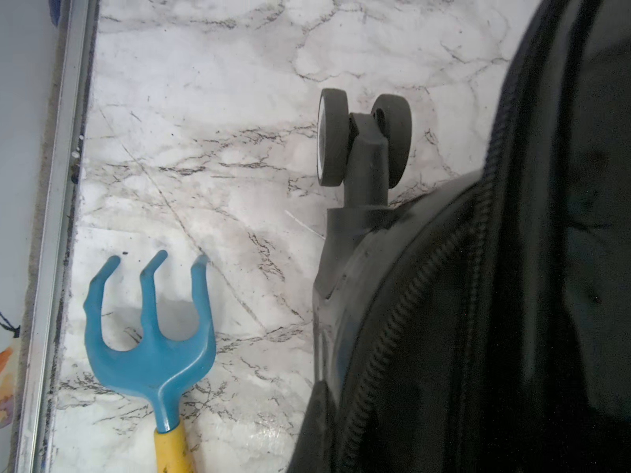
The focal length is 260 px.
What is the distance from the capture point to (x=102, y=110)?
18.8 centimetres

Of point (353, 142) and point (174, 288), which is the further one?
point (174, 288)

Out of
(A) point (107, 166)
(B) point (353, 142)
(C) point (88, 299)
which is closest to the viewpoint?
(B) point (353, 142)

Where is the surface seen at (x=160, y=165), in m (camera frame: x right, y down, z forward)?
(-0.107, -0.046, 0.192)

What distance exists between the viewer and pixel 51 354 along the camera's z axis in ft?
0.607

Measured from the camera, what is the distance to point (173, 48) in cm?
19.4

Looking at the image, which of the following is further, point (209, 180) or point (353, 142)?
point (209, 180)

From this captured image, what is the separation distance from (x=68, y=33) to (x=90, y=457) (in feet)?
0.884

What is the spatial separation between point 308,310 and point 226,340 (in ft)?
0.209

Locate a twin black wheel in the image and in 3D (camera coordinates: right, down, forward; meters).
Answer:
(363,139), at (0.025, -0.047, 0.137)

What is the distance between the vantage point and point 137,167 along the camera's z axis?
190 mm

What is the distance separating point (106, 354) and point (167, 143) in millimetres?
132

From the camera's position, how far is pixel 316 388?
0.291ft

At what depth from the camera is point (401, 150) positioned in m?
0.145

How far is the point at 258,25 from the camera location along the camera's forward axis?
0.658ft

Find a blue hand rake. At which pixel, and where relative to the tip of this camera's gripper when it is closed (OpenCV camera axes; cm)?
[150,348], offset (-10.7, 1.3, 7.5)

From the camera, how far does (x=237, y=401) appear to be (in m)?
0.199

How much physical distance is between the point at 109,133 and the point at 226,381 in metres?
0.181

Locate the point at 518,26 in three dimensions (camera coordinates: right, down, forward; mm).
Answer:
(182, -177, 229)
